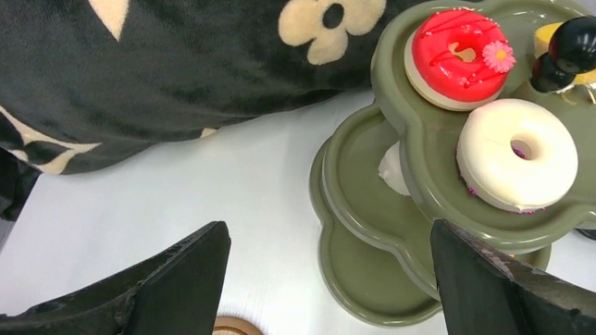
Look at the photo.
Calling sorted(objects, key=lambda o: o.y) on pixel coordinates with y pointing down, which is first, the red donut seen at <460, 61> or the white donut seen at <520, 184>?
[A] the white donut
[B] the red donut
B
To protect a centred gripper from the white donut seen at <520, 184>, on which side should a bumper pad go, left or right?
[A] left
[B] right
B
